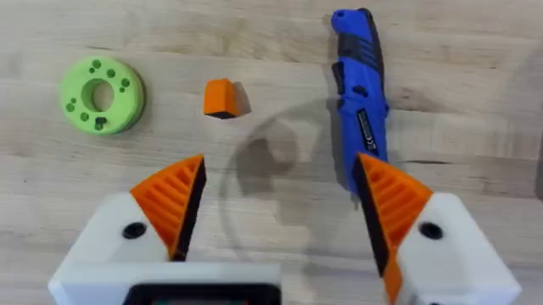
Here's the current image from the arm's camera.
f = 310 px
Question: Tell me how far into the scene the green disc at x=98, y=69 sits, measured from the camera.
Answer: Depth: 34.6cm.

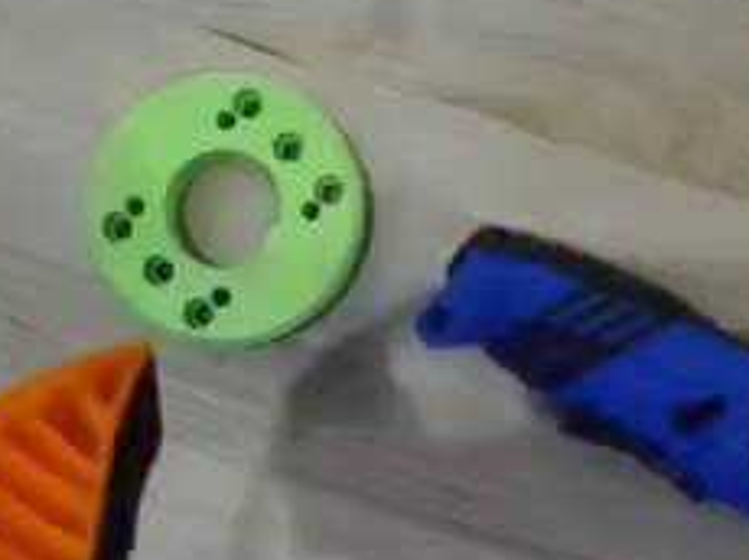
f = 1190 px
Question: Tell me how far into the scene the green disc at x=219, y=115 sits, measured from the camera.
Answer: Depth: 38.5cm.

